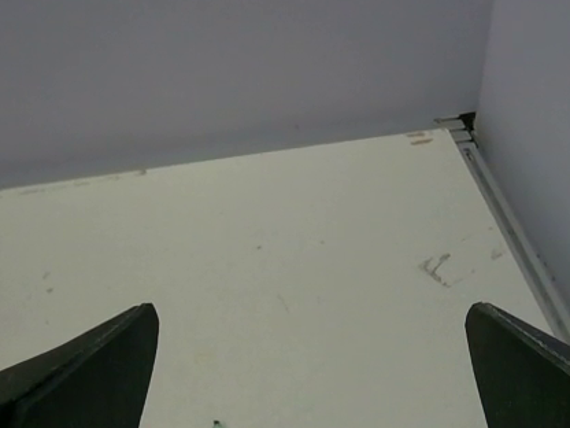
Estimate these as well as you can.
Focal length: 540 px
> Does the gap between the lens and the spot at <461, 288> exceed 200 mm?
Yes.
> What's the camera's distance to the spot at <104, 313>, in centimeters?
60.1 cm.
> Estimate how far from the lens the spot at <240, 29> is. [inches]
27.4 in.
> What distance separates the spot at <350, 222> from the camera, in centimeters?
66.0 cm.
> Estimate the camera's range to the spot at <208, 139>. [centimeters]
80.5 cm.
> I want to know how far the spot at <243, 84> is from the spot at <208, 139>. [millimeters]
104 mm.
